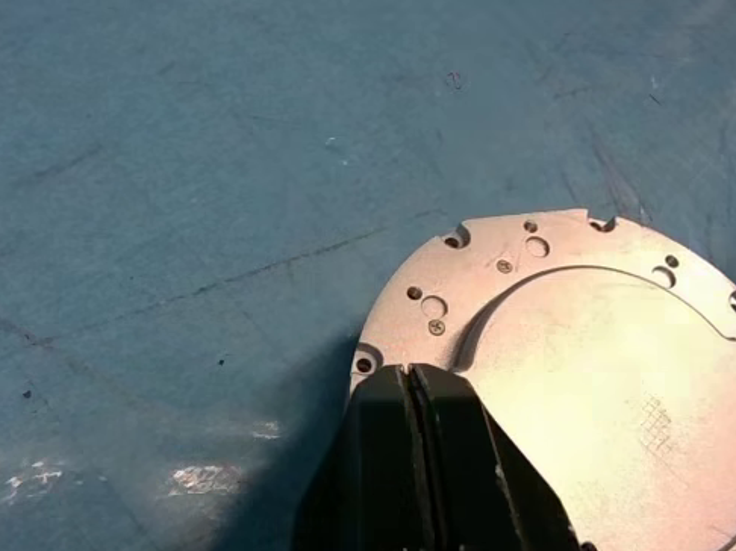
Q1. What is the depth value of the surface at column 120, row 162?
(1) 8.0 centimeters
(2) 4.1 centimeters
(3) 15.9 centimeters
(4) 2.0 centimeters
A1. (3) 15.9 centimeters

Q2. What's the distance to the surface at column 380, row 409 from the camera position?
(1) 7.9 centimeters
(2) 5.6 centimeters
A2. (1) 7.9 centimeters

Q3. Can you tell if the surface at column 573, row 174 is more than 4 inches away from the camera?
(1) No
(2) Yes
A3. (2) Yes

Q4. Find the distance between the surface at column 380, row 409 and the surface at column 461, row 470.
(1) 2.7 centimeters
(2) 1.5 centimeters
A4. (2) 1.5 centimeters

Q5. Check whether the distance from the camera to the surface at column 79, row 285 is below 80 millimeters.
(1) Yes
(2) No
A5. (2) No

